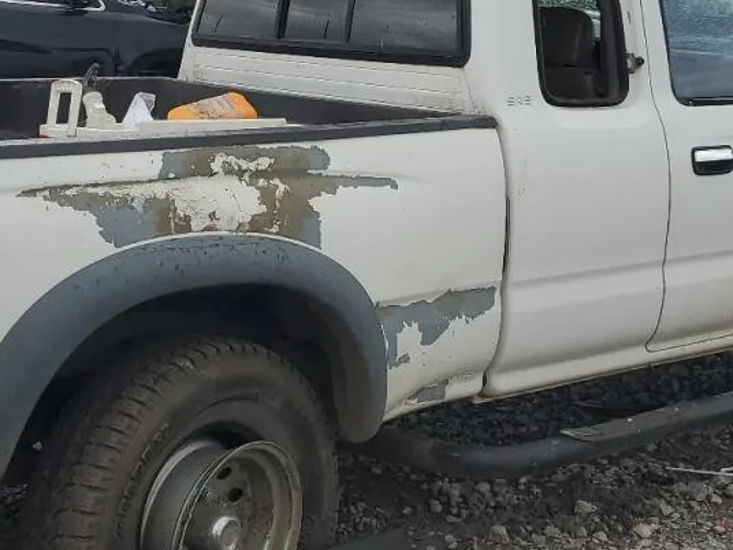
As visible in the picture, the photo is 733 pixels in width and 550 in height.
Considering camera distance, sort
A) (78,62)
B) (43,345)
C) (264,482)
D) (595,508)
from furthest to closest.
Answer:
(78,62) → (595,508) → (264,482) → (43,345)

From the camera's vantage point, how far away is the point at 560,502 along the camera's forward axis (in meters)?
4.60

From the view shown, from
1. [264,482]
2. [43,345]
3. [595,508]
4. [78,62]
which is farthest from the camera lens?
[78,62]

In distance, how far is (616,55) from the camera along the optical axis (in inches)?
163

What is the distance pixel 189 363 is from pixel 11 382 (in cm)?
46

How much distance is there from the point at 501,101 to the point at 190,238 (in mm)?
1115

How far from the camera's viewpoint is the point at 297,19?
4576 mm

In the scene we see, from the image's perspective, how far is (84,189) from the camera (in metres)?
2.94

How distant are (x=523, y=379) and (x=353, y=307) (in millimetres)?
780

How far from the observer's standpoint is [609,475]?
4.88 meters

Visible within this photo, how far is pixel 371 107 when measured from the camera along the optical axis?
4106 millimetres

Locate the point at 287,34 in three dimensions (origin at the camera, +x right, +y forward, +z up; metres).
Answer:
(-0.27, 4.60, 0.81)

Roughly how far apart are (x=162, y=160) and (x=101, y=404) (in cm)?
57

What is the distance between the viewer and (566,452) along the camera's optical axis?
3.97 m

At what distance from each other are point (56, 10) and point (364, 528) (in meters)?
5.61

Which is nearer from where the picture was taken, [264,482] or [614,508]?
[264,482]

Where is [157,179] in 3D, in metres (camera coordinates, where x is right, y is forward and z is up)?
(-0.47, 3.08, 0.21)

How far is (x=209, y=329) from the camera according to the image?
135 inches

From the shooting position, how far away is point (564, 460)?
399 cm

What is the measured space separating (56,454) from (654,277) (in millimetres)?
1928

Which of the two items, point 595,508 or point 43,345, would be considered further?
point 595,508

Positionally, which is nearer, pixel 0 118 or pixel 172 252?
pixel 172 252

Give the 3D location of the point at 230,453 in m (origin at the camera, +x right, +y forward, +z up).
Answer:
(-0.33, 3.30, -0.43)
